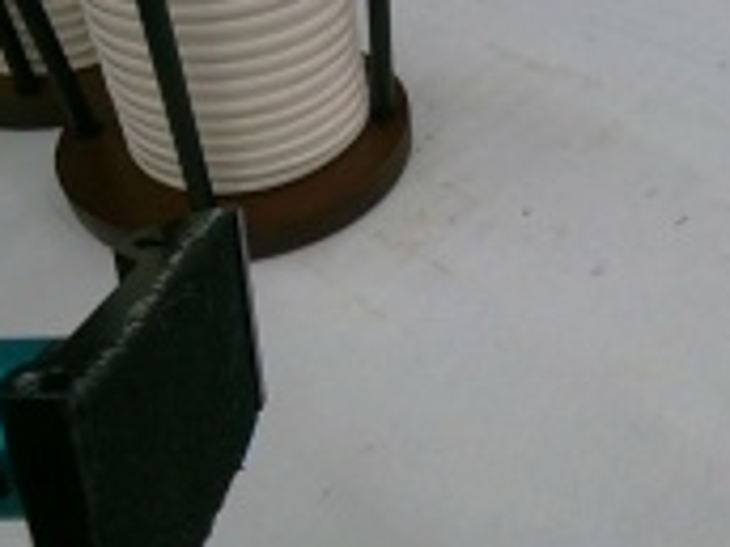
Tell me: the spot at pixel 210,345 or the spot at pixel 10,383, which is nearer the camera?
the spot at pixel 10,383
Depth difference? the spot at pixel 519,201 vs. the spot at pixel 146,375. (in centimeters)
approximately 18.4 centimetres
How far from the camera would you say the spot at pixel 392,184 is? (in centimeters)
approximately 27.9 centimetres
